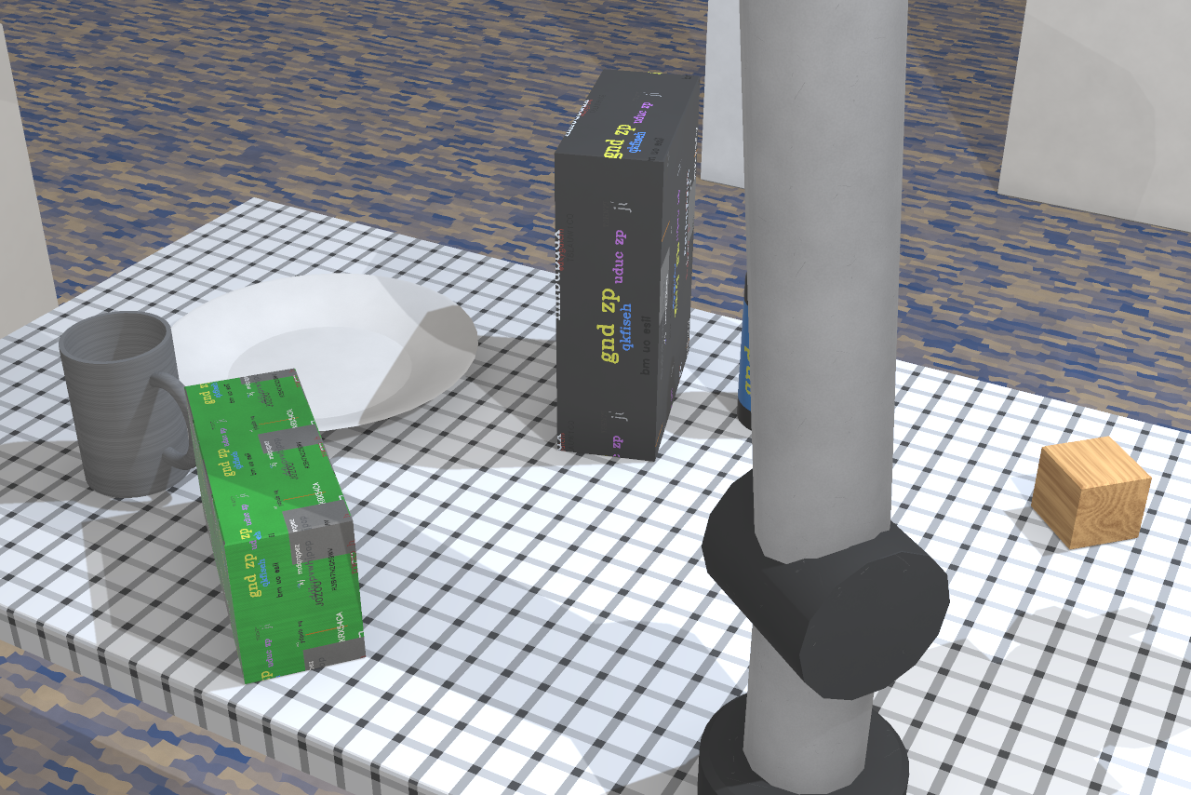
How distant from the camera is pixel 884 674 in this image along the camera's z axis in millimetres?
672

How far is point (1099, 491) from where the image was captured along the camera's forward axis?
0.915 meters

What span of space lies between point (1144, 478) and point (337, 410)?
52.6cm

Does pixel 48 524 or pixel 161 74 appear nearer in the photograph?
pixel 48 524

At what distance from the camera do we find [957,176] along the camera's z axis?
3.159m

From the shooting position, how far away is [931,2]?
13.673 ft

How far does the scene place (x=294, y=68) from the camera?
3.696 m

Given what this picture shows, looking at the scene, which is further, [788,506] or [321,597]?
[321,597]

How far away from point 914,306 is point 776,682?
6.754ft

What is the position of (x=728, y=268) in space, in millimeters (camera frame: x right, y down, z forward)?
(241, -234, 2796)

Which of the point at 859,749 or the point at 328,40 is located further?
the point at 328,40

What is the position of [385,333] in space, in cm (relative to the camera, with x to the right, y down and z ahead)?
(-15.7, -4.8, 115.2)

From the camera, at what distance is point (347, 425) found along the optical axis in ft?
3.300

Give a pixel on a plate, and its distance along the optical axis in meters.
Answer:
(333, 343), 1.141 meters

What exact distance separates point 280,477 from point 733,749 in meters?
0.283

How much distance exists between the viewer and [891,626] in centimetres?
65.8

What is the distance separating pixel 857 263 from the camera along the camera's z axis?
56.7cm

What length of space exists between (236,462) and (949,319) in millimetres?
1968
